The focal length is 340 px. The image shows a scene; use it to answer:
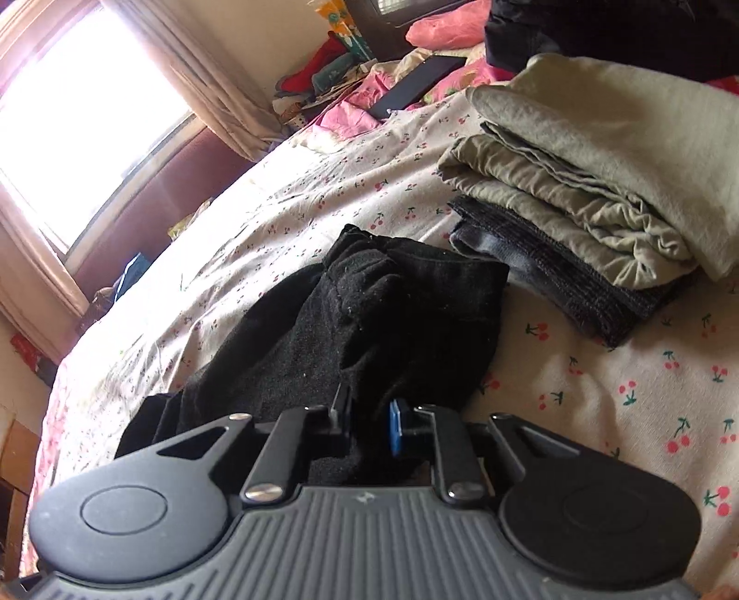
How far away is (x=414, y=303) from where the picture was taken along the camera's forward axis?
0.163 m

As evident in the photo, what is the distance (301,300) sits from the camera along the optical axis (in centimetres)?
24.6

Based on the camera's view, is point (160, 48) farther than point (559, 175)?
Yes

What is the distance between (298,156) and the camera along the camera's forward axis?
71.6 cm

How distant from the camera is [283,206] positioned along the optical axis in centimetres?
47.9

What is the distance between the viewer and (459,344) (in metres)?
0.160

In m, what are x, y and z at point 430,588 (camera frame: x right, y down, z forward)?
(0.009, 0.038, 0.035)

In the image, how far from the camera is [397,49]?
959 millimetres

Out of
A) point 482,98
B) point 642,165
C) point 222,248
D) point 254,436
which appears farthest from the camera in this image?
point 222,248

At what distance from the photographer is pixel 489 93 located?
17.8 cm

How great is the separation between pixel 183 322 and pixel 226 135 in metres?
1.626

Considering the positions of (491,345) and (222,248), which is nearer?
(491,345)

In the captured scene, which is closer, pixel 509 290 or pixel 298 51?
pixel 509 290

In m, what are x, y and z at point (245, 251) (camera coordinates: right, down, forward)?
(-0.184, -0.091, 0.509)

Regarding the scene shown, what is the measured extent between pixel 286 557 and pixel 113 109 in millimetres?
2530

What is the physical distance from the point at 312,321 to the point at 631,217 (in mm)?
188

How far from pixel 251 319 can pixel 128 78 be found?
2365 millimetres

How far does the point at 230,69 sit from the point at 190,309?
1874 mm

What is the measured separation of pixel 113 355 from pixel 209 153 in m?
1.539

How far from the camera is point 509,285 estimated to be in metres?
0.210

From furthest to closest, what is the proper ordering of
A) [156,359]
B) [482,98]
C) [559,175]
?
[156,359] > [482,98] > [559,175]

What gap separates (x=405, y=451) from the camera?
90mm

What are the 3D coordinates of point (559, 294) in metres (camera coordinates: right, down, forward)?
(0.111, -0.009, 0.174)
